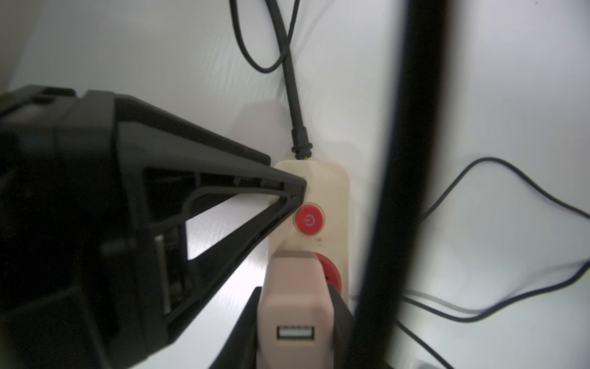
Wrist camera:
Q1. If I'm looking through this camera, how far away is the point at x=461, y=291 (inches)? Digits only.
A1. 5.7

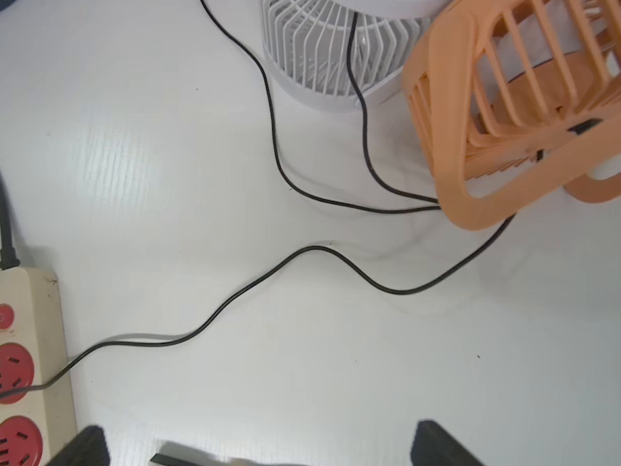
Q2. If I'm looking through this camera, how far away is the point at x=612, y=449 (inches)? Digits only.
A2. 9.8

